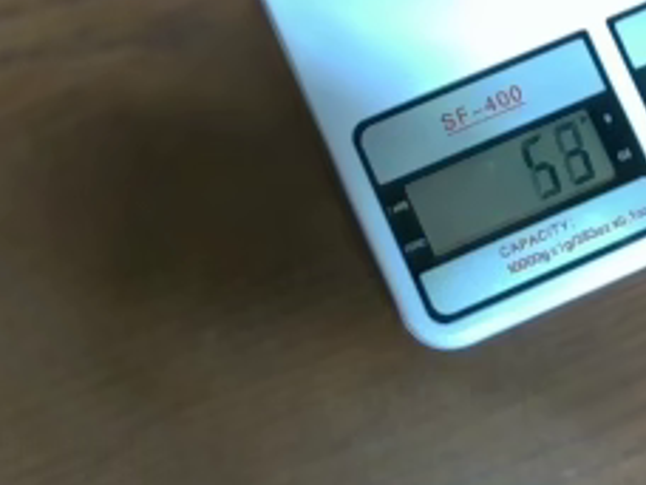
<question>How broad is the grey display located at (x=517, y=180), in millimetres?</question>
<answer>I'd estimate 20 millimetres.</answer>
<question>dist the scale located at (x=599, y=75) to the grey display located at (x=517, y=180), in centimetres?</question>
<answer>About 3.5 centimetres, straight-line.</answer>
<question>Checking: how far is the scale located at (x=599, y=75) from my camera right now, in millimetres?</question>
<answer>The camera is 238 millimetres from the scale located at (x=599, y=75).</answer>
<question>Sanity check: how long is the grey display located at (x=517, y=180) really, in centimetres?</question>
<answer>About 5.1 centimetres.</answer>
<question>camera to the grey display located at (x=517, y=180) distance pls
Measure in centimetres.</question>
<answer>It's about 23.4 centimetres away.</answer>
